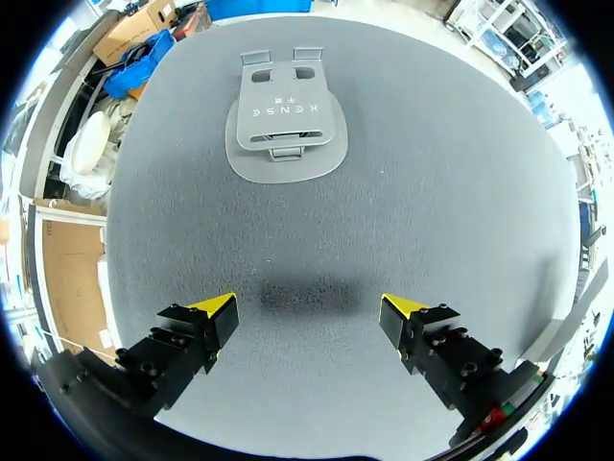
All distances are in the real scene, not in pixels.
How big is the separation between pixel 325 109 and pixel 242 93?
5.7 centimetres

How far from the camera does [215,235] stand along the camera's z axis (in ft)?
0.386

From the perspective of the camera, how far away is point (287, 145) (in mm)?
107

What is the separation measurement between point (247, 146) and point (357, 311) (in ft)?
0.396

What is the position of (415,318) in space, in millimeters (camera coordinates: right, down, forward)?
(43, 37, 67)

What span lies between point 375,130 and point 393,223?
68mm

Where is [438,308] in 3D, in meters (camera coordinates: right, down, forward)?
(0.056, 0.036, 0.069)

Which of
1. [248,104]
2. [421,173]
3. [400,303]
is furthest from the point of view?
[421,173]

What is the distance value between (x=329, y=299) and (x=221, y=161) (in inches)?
4.44

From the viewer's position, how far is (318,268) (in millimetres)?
120

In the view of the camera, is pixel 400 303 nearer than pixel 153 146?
Yes

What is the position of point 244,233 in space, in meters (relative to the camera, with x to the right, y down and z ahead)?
(-0.039, 0.005, 0.119)

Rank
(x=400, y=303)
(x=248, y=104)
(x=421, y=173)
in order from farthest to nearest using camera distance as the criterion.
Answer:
(x=421, y=173) → (x=248, y=104) → (x=400, y=303)

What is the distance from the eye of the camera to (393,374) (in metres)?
0.118

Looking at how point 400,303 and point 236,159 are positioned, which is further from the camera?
point 236,159

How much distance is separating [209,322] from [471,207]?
196 millimetres

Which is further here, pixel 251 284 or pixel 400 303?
pixel 251 284

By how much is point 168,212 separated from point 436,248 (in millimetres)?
192

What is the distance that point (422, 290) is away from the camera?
0.123m

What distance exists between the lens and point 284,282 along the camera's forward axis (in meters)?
0.118

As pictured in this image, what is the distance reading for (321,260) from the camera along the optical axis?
121mm

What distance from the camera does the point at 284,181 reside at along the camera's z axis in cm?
12.2

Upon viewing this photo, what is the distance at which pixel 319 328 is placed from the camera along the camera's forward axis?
11.8 centimetres
